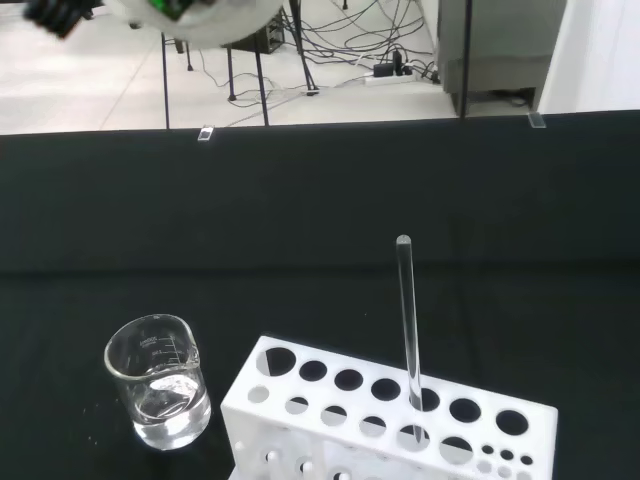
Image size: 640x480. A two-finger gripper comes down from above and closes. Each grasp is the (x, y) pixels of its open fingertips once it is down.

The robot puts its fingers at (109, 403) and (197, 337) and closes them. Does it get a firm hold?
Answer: Yes

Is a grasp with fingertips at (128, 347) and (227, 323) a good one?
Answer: No

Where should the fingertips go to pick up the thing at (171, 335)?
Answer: [[100, 389], [208, 346]]

